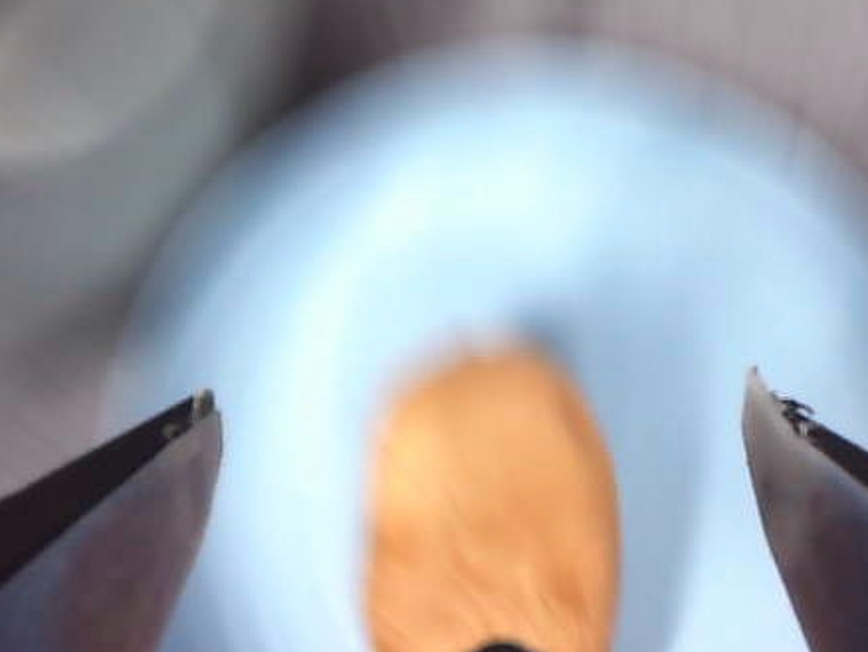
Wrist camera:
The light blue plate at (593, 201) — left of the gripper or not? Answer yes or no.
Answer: no
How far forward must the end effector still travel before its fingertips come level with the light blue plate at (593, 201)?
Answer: 0.102 meters
